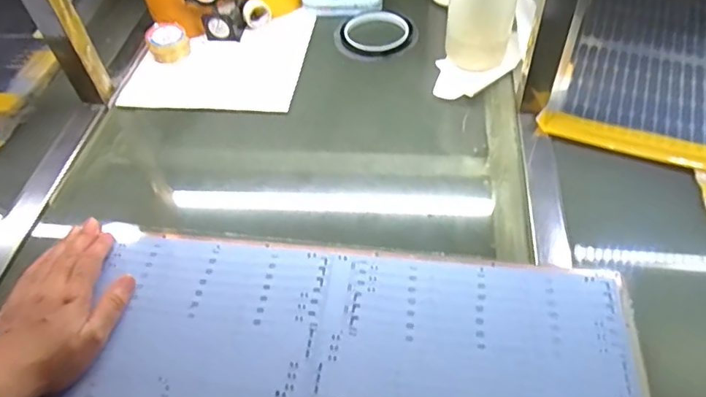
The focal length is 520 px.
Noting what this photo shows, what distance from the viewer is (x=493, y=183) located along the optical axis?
51.0cm

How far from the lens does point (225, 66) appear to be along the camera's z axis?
688mm

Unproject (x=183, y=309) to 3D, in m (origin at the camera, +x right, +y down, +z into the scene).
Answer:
(-0.142, 0.093, 0.434)

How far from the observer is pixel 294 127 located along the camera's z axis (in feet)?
1.85

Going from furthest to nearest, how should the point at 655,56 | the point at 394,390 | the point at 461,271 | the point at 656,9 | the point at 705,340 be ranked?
1. the point at 656,9
2. the point at 655,56
3. the point at 705,340
4. the point at 461,271
5. the point at 394,390

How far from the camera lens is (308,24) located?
712mm

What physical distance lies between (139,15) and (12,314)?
459 millimetres

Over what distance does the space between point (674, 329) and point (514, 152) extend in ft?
0.80

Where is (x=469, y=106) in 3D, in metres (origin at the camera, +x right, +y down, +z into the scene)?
(0.131, -0.103, 0.580)

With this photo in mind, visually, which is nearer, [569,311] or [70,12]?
[569,311]

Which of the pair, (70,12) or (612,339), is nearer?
(612,339)

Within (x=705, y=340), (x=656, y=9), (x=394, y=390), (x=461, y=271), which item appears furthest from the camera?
(x=656, y=9)

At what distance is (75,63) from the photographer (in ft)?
1.86

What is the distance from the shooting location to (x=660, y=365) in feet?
1.68

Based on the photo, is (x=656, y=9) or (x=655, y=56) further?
(x=656, y=9)

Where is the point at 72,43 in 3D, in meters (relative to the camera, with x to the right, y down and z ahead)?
(-0.296, -0.164, 0.542)

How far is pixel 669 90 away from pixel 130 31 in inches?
26.89

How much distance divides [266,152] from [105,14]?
39.2cm

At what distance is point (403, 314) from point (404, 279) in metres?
0.03

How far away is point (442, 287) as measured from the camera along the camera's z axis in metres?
0.43

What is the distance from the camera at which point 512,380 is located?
381 millimetres

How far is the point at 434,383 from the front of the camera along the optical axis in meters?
0.38

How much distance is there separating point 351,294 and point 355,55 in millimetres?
336
